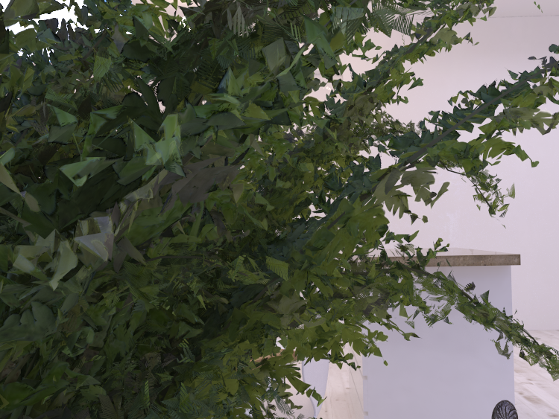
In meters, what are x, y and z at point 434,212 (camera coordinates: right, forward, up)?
(1.45, 6.16, -0.03)

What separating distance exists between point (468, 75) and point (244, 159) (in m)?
6.36

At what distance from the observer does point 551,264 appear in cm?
609

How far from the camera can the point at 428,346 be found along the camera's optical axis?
2.86 meters

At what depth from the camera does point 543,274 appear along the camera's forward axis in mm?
6093

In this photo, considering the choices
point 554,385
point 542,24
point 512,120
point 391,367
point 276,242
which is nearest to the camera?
point 512,120

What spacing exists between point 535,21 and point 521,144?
1.15 metres

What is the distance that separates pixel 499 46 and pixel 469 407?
14.0 feet

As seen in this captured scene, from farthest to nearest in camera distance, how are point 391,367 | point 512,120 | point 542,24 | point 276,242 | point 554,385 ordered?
point 542,24
point 554,385
point 391,367
point 276,242
point 512,120

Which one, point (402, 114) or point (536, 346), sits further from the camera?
point (402, 114)

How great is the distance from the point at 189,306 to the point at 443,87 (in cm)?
630

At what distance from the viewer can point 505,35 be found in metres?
6.18

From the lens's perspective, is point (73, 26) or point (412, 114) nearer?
point (73, 26)

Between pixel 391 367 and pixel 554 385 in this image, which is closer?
pixel 391 367

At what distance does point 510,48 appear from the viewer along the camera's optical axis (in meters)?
6.17

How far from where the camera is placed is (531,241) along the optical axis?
611cm

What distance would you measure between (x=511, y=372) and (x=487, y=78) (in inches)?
156

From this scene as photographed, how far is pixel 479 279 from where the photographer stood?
2.87 meters

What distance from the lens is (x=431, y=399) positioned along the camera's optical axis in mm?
2856

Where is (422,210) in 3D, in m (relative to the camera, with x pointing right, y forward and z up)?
(1.33, 6.16, -0.01)

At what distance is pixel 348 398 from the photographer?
147 inches

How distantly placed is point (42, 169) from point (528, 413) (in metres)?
3.58

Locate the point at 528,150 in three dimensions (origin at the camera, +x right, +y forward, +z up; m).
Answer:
(2.32, 6.14, 0.55)
